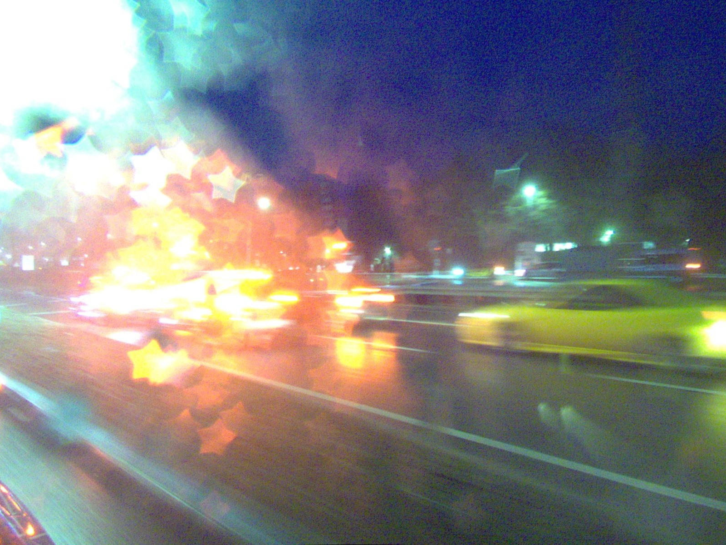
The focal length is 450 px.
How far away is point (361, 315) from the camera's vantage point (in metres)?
11.3

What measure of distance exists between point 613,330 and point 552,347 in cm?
96

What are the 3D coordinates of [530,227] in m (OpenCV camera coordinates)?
(23.57, -6.14, 63.98)

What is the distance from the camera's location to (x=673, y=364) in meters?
6.25

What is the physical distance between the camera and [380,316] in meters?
11.9

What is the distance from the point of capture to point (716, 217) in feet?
74.1

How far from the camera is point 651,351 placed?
640 centimetres

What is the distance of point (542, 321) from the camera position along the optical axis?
744cm

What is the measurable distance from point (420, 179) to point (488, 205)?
715 inches

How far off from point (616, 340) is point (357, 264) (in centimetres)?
1659

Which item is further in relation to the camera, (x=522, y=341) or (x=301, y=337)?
(x=301, y=337)

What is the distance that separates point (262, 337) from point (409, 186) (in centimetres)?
6278

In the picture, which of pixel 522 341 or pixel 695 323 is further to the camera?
pixel 522 341

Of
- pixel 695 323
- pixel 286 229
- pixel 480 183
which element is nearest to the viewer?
pixel 695 323

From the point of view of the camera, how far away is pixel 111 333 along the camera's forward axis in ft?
37.7

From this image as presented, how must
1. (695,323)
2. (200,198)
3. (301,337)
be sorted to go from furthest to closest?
(200,198) > (301,337) > (695,323)

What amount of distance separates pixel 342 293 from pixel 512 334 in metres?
4.63

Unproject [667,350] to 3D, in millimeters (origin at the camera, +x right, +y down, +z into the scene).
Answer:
(4206, 1050, 6273)

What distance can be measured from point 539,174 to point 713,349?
5098cm

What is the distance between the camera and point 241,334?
28.8 feet

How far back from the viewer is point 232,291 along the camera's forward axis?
8.90 metres

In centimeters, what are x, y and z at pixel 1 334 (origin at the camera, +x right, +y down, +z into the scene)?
(-832, 137, 1038)

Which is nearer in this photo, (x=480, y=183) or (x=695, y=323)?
(x=695, y=323)
